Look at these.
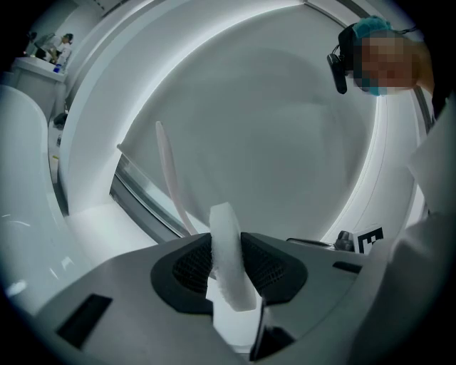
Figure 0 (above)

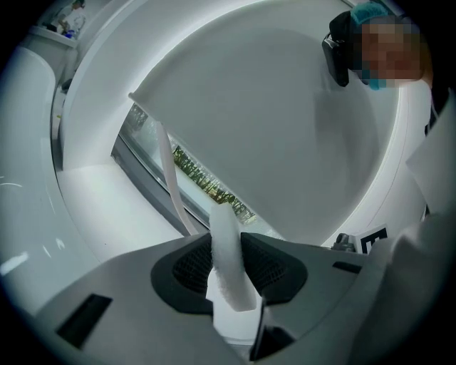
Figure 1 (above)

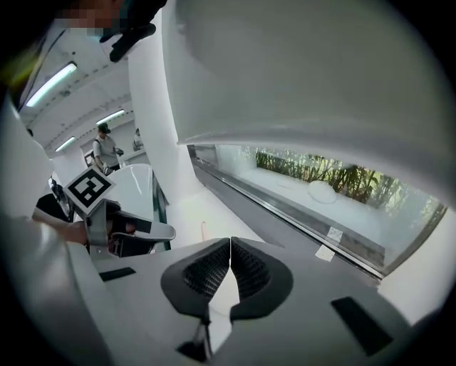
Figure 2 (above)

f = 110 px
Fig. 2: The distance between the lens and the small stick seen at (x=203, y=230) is 365 millimetres.
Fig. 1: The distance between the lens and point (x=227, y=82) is 202 millimetres.
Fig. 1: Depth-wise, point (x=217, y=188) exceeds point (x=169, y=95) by 484 millimetres.
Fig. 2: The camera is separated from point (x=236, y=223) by 368 millimetres.
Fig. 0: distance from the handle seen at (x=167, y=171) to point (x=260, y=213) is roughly 276 millimetres
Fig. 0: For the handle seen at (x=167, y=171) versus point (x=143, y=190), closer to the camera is the handle seen at (x=167, y=171).
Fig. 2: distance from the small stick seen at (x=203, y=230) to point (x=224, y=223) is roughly 78 millimetres
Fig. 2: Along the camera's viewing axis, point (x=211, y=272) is 71 millimetres out.
